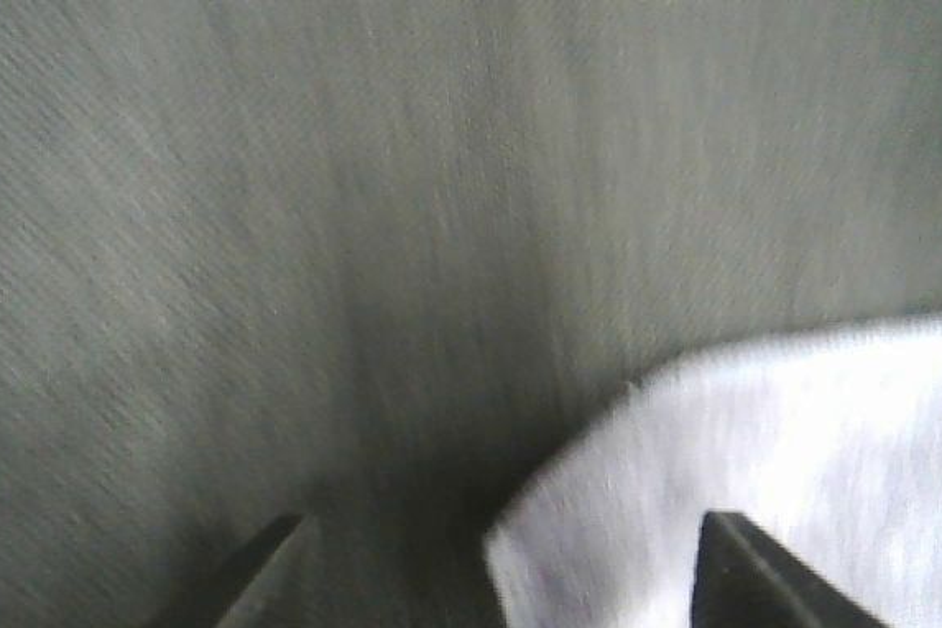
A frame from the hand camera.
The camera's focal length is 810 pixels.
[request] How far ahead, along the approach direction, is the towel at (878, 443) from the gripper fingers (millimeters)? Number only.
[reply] 46
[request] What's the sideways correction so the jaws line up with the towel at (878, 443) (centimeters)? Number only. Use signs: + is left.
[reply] -7.6
